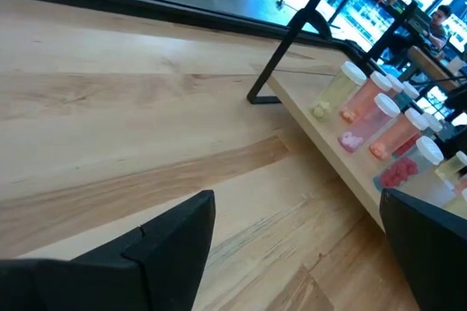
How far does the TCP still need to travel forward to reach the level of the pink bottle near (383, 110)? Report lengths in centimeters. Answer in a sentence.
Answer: The forward distance from the fingertips along the gripper's axis to the pink bottle near (383, 110) is 17 cm.
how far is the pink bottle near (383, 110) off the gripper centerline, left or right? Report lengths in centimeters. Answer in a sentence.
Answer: Relative to the jaws, the side-to-side position of the pink bottle near (383, 110) is 9 cm right.
